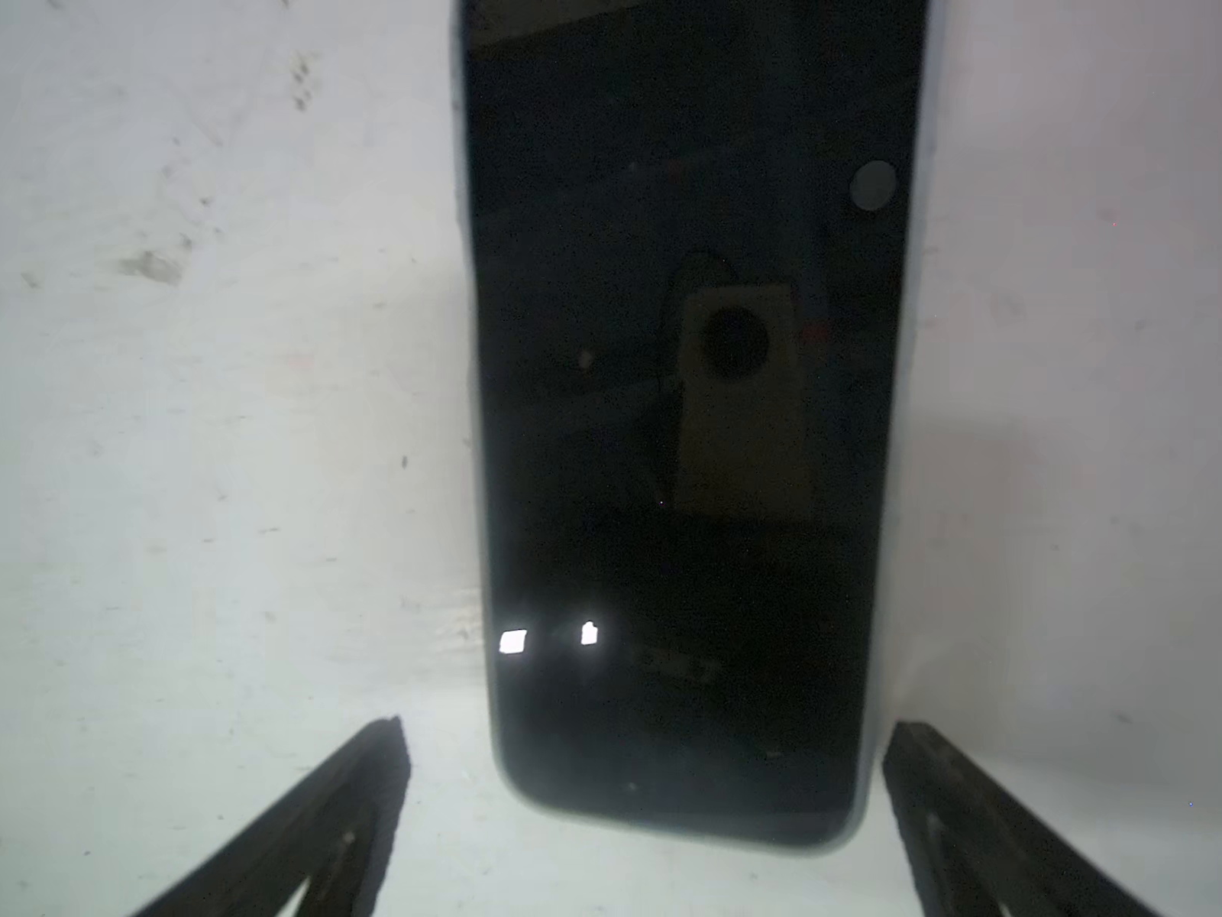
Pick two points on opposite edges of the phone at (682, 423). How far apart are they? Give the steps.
Real size: about 7.7 cm
Endpoints: (478, 423), (889, 423)
Apparent size = 889 - 478 = 411 px
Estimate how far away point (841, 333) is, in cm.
8.7
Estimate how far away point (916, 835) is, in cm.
8.5
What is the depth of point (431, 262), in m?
0.101
